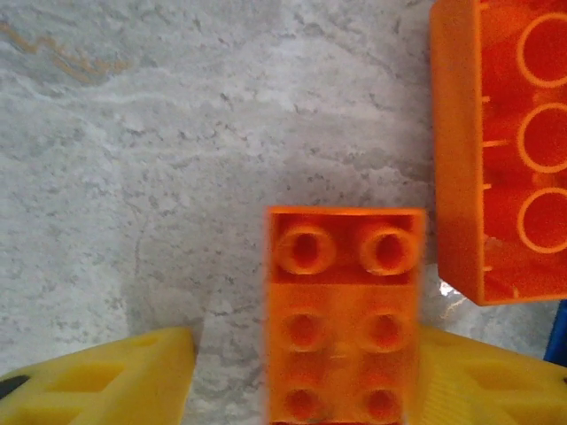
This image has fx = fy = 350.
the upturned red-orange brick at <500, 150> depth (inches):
3
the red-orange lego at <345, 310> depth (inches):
3
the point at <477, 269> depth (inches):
3
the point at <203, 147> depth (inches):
3
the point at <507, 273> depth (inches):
3
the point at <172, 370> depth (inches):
3
